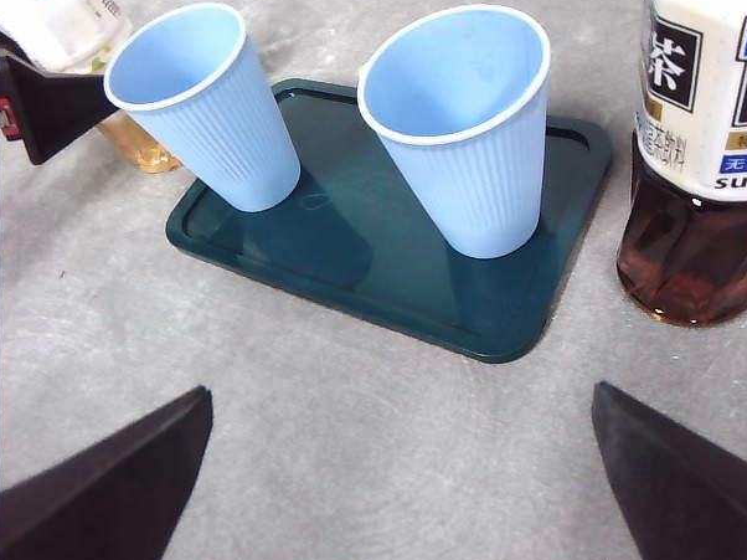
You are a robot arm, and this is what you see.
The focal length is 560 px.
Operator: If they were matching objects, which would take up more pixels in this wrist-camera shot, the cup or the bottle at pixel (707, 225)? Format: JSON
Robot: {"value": "the bottle"}
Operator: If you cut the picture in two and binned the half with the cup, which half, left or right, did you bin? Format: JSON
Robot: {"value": "left"}
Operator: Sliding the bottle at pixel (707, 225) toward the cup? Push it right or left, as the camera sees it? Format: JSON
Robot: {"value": "left"}
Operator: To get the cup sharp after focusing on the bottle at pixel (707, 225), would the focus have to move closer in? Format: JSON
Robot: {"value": "no"}
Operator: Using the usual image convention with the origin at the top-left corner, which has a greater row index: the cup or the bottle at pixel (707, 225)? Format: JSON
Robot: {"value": "the bottle"}
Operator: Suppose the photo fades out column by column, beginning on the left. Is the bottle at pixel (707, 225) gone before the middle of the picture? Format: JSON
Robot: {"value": "no"}
